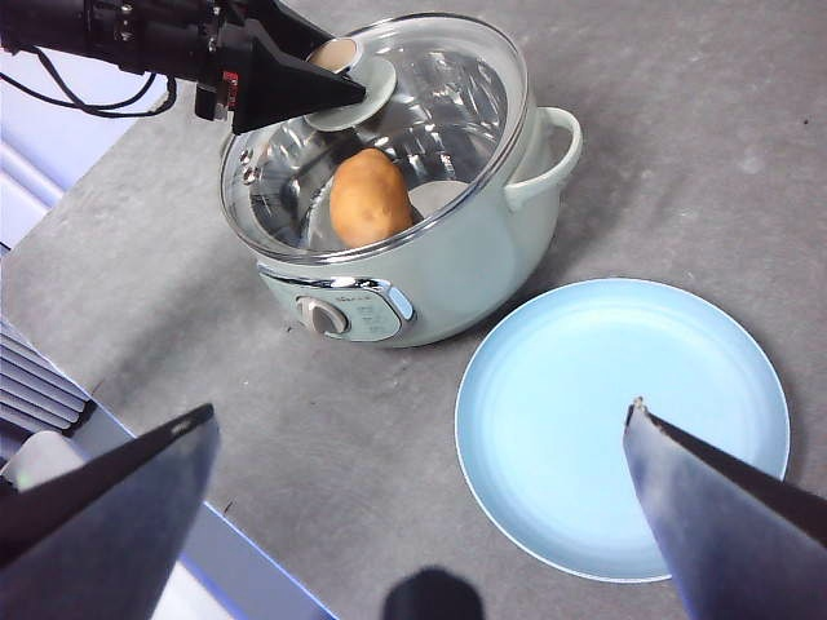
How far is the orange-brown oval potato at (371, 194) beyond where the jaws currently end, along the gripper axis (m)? About 0.326 m
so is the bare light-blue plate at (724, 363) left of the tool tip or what No
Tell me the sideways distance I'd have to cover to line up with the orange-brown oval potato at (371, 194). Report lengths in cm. Left by 3.9 cm
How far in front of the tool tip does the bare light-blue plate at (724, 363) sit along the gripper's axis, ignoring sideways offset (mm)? About 224 mm
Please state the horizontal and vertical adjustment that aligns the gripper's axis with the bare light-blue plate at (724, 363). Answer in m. Right by 0.195 m; down by 0.098 m
